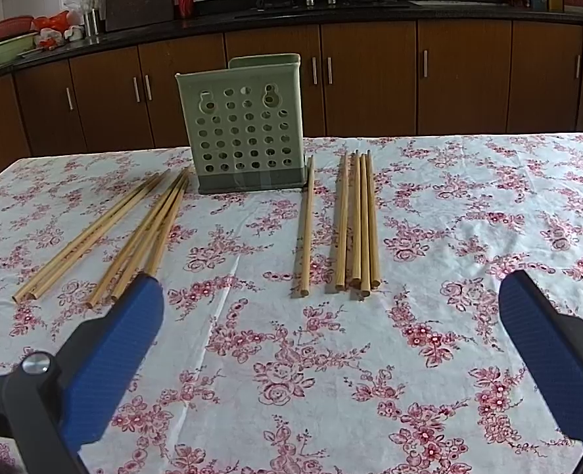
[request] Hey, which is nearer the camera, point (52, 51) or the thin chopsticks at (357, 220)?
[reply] The thin chopsticks at (357, 220)
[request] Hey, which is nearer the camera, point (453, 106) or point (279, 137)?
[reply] Point (279, 137)
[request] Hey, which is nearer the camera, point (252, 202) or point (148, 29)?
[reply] Point (252, 202)
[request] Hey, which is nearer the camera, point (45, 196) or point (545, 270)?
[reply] Point (545, 270)
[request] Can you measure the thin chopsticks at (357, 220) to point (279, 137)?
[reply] 128 millimetres
